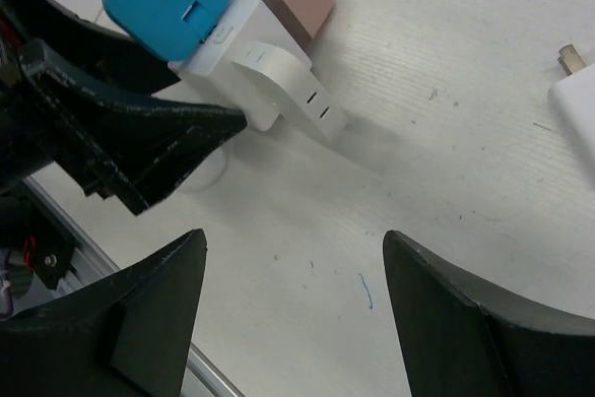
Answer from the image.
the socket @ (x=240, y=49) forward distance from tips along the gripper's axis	5 inches
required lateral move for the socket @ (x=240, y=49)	left
